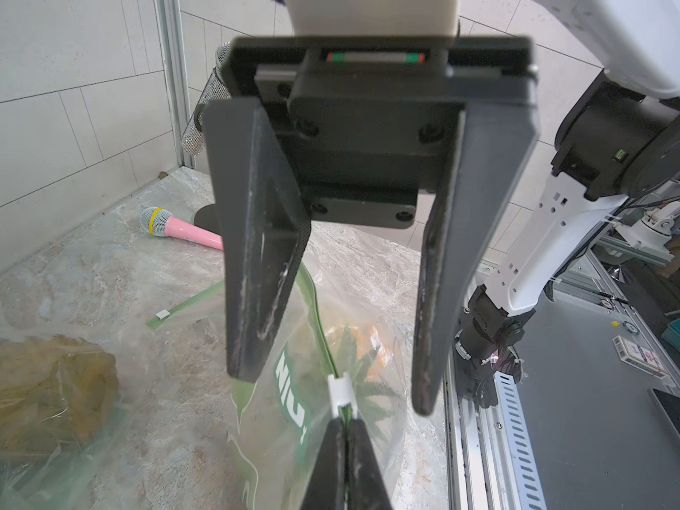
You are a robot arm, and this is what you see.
Query: camera to the spot at (664, 477) distance pls
Options: 89.2 cm | 43.6 cm | 10.4 cm | 21.3 cm
Result: 43.6 cm
Query: Which lies at a shorter distance from the camera: the spot at (618, 120) or the pink microphone @ (183, 229)?
Options: the pink microphone @ (183, 229) | the spot at (618, 120)
Result: the spot at (618, 120)
Query: which of the spot at (171, 448) and the spot at (67, 280) does the camera see from farther away
Options: the spot at (171, 448) | the spot at (67, 280)
Result: the spot at (67, 280)
Query: Estimate how far from the lens the spot at (573, 196) is.
Options: 126.4 cm | 256.8 cm | 30.7 cm | 62.3 cm
Result: 30.7 cm
